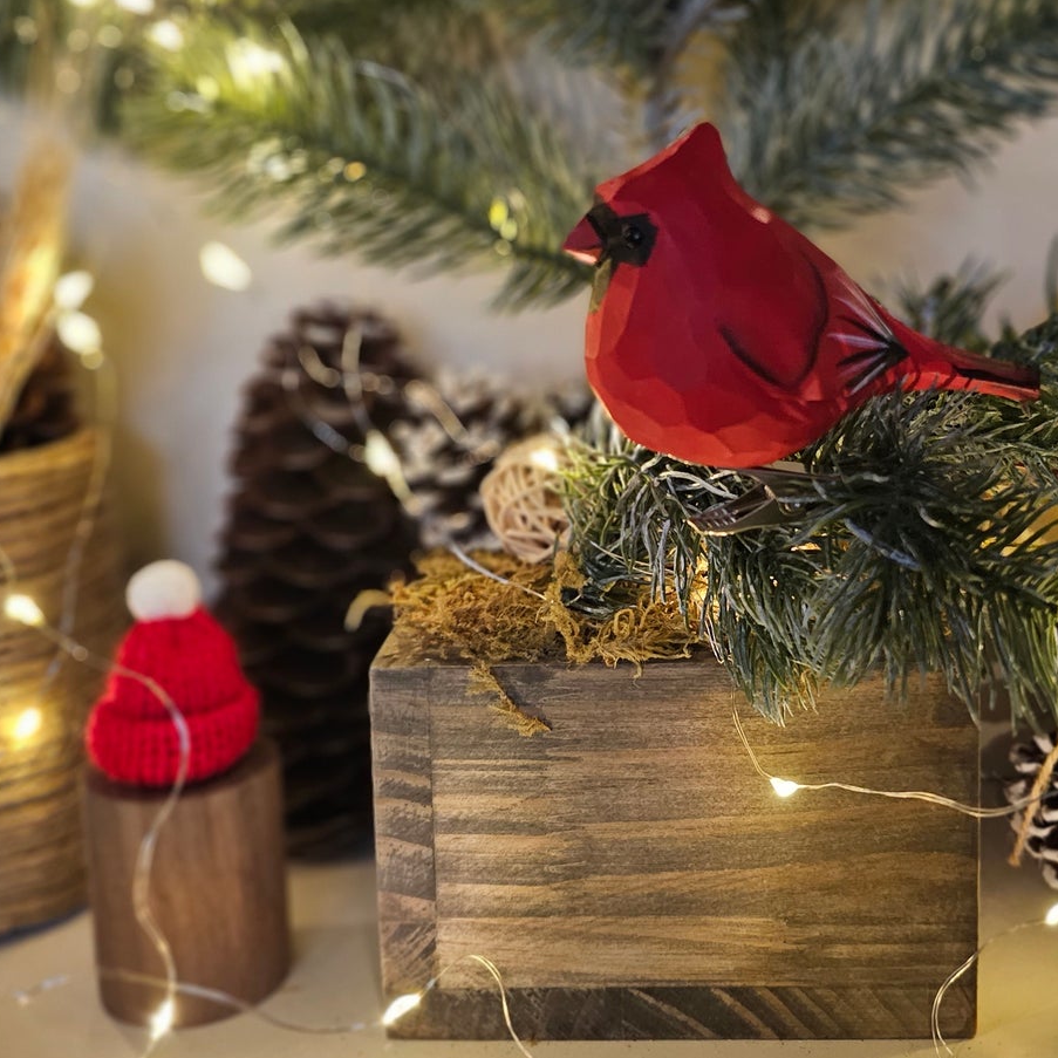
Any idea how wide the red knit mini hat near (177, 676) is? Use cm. 3.6 centimeters
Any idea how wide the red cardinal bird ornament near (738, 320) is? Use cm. 5.1 centimeters
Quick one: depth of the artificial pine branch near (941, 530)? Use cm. 47.0 centimeters
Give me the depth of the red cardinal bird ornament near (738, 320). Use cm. 46.9 centimeters
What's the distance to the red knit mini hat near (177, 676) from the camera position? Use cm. 55.9 centimeters
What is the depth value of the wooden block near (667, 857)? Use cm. 52.6 centimeters
